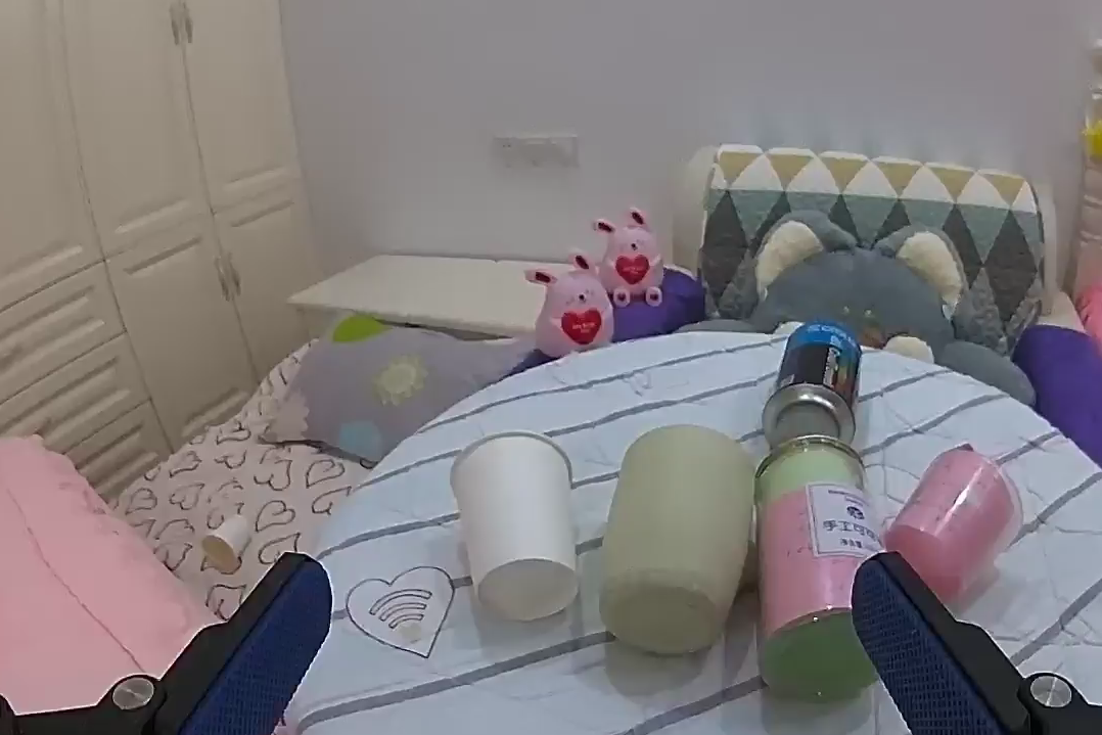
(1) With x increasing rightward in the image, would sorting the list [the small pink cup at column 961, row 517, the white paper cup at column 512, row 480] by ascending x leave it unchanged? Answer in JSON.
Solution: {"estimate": "no"}
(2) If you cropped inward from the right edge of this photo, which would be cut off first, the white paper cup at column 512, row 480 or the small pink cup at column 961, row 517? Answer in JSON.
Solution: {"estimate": "the small pink cup"}
